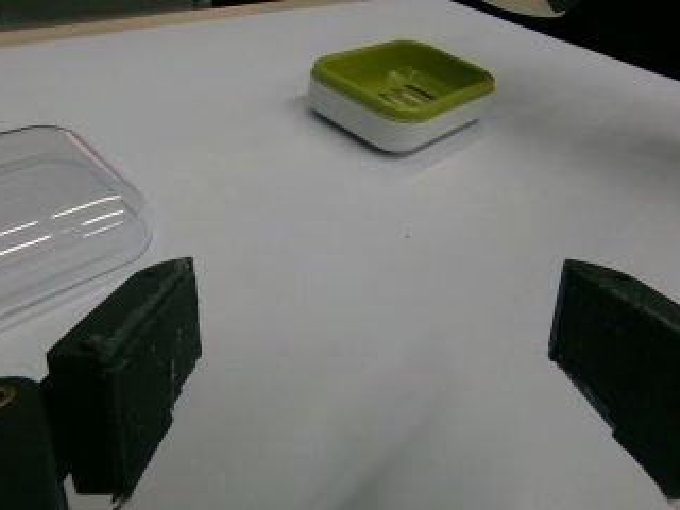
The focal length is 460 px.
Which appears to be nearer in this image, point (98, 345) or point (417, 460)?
point (98, 345)

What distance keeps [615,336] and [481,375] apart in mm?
120

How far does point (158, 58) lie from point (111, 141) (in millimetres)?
129

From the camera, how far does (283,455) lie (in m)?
0.160

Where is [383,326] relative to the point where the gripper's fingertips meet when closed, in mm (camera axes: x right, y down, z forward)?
(11, 25, 95)

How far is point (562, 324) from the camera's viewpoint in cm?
9.7

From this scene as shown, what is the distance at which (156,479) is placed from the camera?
0.148 meters

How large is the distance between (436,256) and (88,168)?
0.195 metres

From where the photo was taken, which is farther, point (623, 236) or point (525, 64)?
point (525, 64)

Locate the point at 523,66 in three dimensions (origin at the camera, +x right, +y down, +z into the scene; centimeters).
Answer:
(19.8, -20.3, 49.7)

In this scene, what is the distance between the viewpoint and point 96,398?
63 millimetres

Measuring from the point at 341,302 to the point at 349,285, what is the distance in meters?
0.012

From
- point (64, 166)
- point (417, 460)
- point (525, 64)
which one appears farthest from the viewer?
point (525, 64)

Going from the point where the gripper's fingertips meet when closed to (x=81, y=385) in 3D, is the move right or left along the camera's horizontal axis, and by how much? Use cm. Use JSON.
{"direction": "left", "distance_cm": 4.4}

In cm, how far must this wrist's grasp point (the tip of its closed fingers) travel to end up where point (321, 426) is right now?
8.1

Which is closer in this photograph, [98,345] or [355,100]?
[98,345]

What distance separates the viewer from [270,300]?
0.684 feet

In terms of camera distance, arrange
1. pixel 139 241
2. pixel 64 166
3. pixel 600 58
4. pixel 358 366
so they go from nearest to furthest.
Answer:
pixel 358 366 → pixel 139 241 → pixel 64 166 → pixel 600 58

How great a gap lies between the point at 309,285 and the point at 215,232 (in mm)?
57

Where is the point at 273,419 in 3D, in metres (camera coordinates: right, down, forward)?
(-0.025, 0.060, 0.169)

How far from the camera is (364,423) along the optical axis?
0.568 feet

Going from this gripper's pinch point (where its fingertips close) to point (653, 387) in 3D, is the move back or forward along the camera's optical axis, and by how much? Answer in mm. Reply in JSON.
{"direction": "back", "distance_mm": 38}

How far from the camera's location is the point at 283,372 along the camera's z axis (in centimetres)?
18.3

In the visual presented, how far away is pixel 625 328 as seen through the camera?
0.081 metres

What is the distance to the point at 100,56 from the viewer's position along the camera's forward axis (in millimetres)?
355

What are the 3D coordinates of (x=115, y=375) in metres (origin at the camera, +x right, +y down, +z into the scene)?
(-0.031, 0.017, 0.063)

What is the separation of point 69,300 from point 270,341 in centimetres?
8.6
